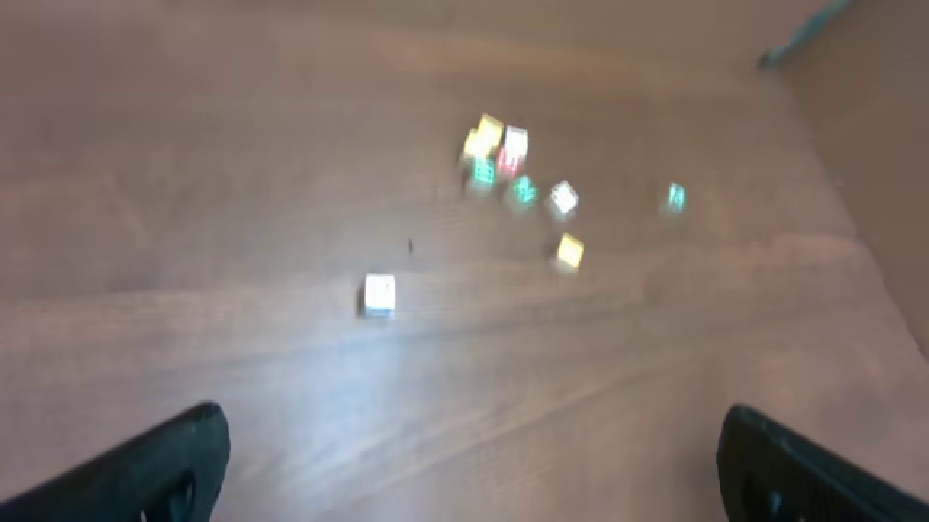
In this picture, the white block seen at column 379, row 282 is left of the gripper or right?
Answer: Left
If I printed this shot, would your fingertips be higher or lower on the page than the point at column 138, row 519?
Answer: Higher
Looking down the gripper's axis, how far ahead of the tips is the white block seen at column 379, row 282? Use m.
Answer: 0.357 m
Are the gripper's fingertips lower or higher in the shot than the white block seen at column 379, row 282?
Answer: Lower
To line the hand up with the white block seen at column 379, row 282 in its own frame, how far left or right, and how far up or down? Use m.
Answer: Left: 0.090 m, down: 0.160 m
